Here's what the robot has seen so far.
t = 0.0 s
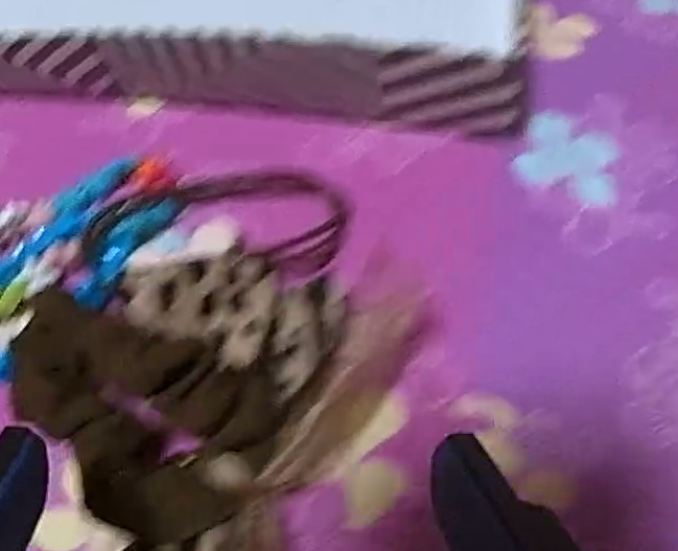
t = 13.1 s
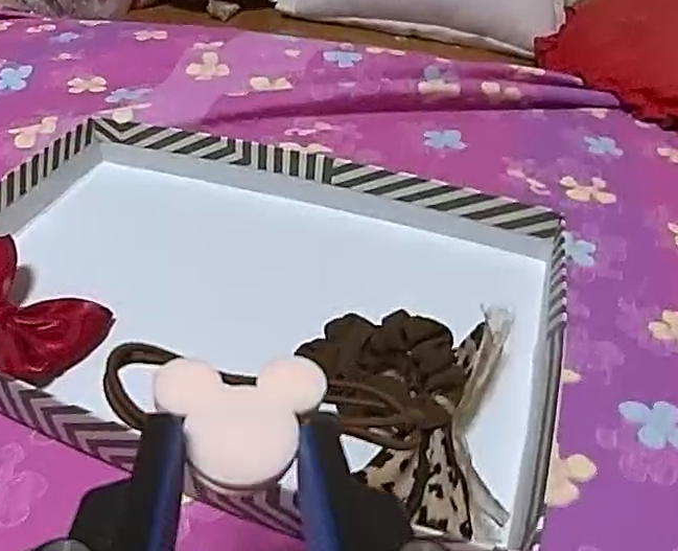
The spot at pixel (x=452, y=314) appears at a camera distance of 340 mm.
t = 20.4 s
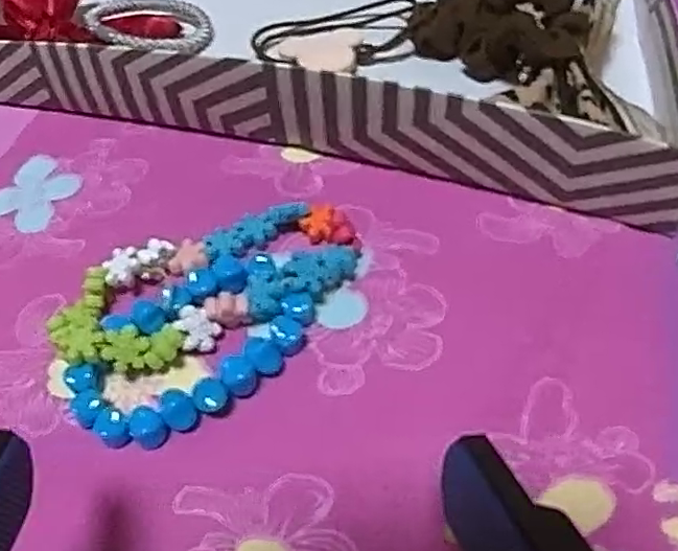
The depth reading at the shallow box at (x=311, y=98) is 204 mm.
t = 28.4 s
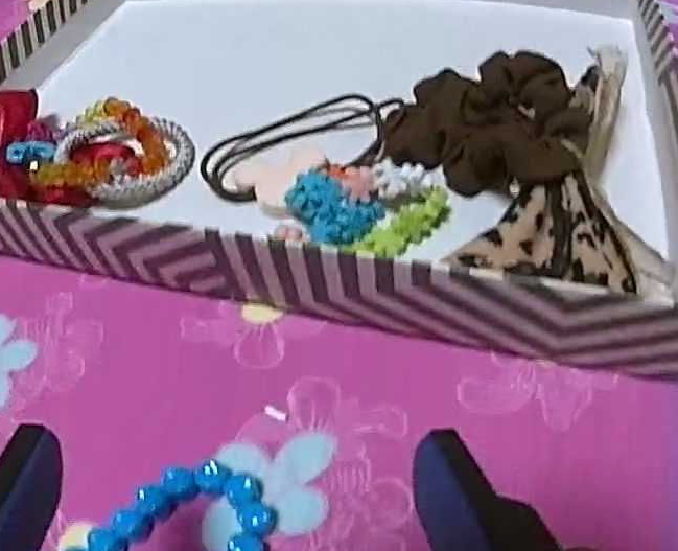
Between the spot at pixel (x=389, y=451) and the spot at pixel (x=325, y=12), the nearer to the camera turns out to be the spot at pixel (x=389, y=451).
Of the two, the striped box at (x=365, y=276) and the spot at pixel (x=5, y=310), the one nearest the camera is the striped box at (x=365, y=276).
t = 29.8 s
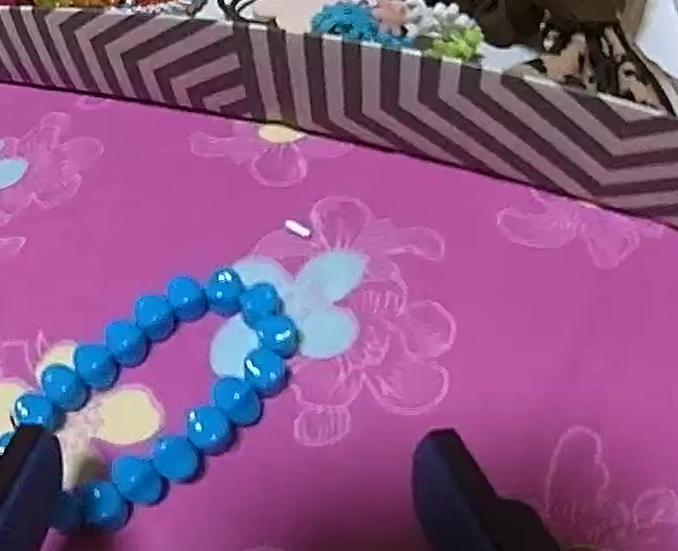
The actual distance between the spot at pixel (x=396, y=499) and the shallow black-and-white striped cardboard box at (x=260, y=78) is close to 116 mm.
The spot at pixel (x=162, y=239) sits 164 mm from the camera.
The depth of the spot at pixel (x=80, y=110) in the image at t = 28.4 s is 301 mm.
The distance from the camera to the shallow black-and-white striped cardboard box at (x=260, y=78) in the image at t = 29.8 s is 172 mm.
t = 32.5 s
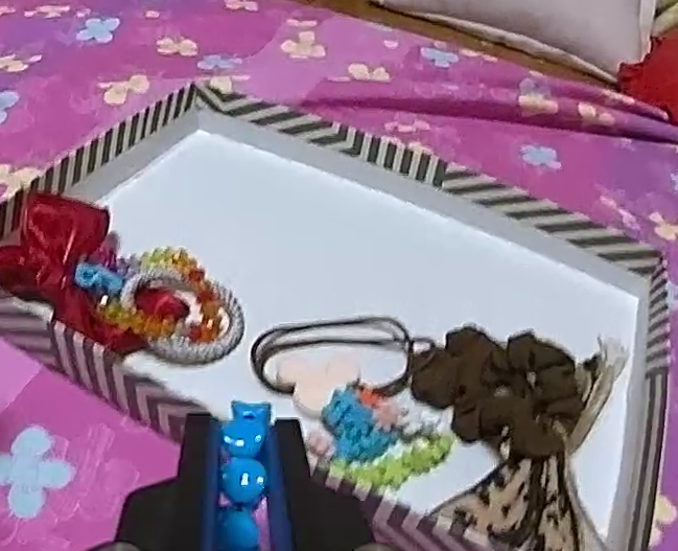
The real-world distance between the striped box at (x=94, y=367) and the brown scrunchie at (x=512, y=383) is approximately 177 mm.
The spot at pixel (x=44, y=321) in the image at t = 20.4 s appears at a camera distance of 181 mm.
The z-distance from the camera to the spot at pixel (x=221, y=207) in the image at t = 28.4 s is 241 mm.
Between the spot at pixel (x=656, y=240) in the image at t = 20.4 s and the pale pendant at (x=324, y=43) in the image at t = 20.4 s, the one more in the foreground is the spot at pixel (x=656, y=240) in the image at t = 20.4 s.
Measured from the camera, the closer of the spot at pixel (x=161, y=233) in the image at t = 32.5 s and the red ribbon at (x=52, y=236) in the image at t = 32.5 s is the red ribbon at (x=52, y=236) in the image at t = 32.5 s.
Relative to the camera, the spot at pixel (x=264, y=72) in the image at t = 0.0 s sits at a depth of 203 mm.
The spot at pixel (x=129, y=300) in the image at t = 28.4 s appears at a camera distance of 217 mm.
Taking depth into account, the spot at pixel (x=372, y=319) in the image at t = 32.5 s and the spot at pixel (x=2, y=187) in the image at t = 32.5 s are 243 mm apart.
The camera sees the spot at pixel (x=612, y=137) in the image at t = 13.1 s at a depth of 551 mm.
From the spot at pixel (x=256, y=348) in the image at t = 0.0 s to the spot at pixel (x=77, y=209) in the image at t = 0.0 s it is 96 mm.
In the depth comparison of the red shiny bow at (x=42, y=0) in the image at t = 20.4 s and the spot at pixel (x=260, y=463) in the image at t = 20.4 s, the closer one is the spot at pixel (x=260, y=463) in the image at t = 20.4 s.
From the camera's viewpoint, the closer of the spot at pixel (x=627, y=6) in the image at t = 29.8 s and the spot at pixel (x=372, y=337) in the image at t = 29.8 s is the spot at pixel (x=372, y=337) in the image at t = 29.8 s.
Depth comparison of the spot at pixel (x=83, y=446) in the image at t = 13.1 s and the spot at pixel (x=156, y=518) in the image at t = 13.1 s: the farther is the spot at pixel (x=83, y=446) in the image at t = 13.1 s.
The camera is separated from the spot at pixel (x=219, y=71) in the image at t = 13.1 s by 585 mm.
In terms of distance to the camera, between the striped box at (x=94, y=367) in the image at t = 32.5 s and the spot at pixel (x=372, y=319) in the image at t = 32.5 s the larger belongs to the spot at pixel (x=372, y=319) in the image at t = 32.5 s.
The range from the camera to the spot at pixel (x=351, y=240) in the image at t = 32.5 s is 364 mm.
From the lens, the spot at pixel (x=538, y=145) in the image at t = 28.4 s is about 200 mm away.
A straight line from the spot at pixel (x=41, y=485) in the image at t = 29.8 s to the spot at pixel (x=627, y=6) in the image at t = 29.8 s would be 219 mm long.
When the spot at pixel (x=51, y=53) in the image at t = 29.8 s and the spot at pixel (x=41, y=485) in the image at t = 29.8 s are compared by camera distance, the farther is the spot at pixel (x=51, y=53) in the image at t = 29.8 s.
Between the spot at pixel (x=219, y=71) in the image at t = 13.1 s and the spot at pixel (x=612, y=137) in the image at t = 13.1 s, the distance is 378 mm.
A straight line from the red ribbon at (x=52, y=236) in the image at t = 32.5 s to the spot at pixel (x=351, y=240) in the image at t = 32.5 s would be 164 mm long.
